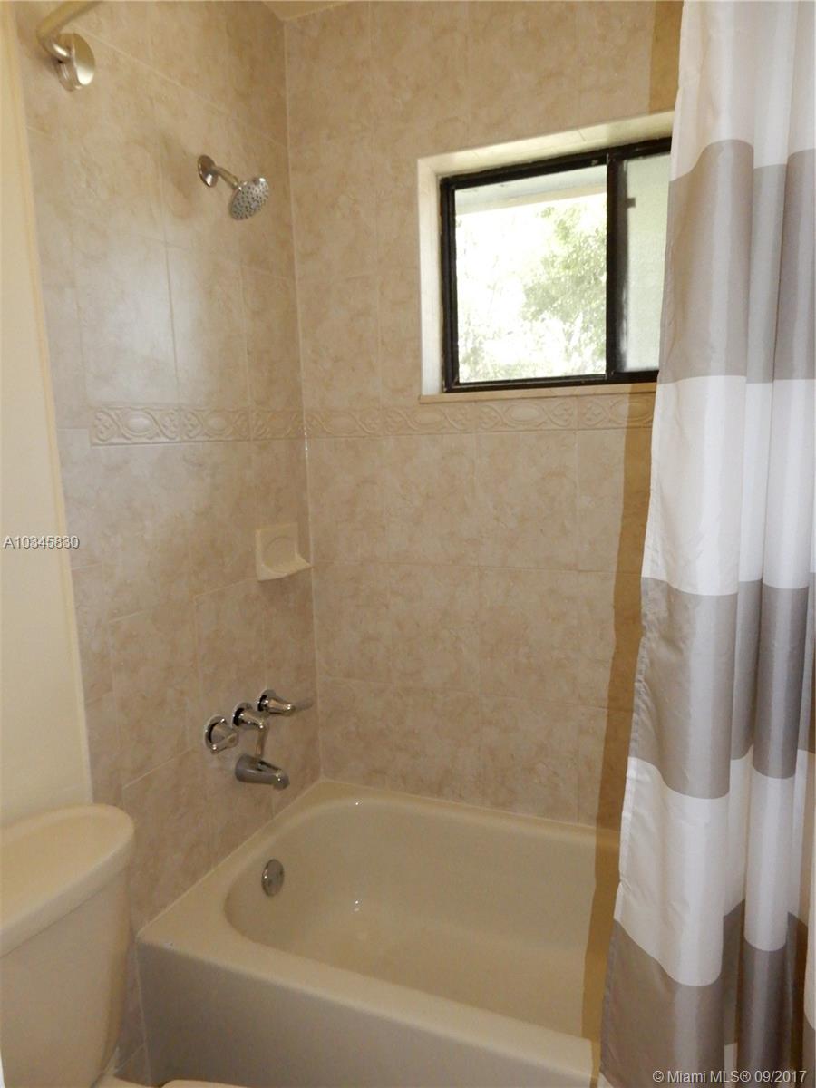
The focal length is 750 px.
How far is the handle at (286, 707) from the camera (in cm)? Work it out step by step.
Endpoints: (259, 695), (308, 708)
Real size ≈ 13.3 cm
Size in pixels = √((308 − 259)² + (708 − 695)²) = 51 px
Depth = focal length × real size / size in pixels = 750 × 13.3 / 51 = 195.6 cm
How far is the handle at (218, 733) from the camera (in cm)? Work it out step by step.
Endpoints: (218, 715), (218, 754)
Real size ≈ 8.9 cm
Size in pixels = 754 − 715 = 39 px
Depth = focal length × real size / size in pixels = 750 × 8.9 / 39 = 171.2 cm
